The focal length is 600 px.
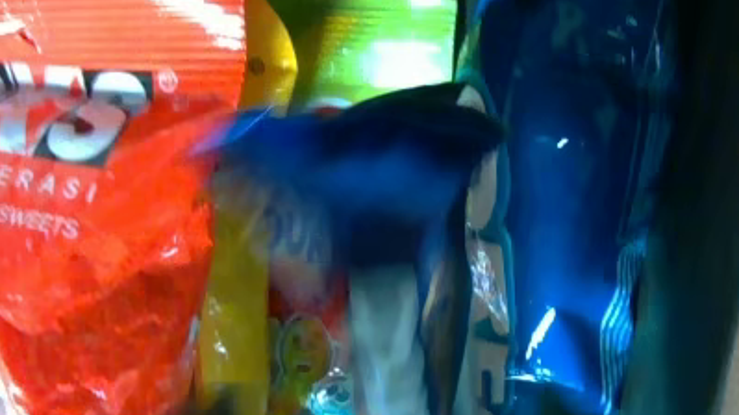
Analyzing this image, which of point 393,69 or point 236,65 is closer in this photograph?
point 236,65

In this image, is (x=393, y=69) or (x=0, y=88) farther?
(x=393, y=69)

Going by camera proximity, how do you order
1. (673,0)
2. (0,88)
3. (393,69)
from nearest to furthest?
(673,0) → (0,88) → (393,69)

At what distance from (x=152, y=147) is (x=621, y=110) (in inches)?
3.14

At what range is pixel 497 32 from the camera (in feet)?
0.36

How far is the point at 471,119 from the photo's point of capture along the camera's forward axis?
0.360 feet

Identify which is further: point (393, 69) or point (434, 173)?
point (393, 69)

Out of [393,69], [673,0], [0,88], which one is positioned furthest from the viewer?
[393,69]

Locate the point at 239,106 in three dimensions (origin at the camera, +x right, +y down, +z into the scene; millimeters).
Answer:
(-22, -17, 104)

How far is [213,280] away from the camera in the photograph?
0.413ft

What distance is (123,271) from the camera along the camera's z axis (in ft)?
0.34

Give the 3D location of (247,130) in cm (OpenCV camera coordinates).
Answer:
(-2.1, -1.3, 10.2)

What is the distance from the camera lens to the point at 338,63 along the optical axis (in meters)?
0.15

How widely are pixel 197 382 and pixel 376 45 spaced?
0.09 metres

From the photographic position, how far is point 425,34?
0.477 feet

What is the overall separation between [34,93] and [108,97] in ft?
0.05

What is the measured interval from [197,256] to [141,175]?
17 millimetres

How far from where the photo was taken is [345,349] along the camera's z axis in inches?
6.58

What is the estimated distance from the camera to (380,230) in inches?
4.18

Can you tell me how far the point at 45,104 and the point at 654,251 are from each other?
0.11 m

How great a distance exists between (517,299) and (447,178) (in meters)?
0.03

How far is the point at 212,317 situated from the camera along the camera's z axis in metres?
0.13

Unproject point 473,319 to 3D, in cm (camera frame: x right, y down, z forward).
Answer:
(2.1, 2.2, 12.1)
